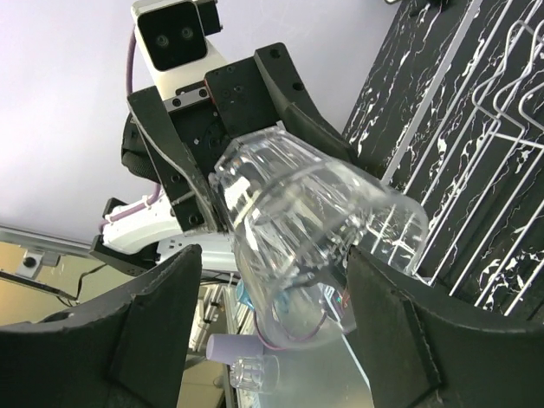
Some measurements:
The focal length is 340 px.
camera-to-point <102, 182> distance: 74.7 cm
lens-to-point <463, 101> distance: 46.9 cm
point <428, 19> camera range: 59.7 cm
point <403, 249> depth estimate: 14.0 cm
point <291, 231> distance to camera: 13.0 cm
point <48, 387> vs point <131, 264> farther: point <131, 264>
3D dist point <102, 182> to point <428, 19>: 72.5 cm
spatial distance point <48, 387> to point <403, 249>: 12.6 cm
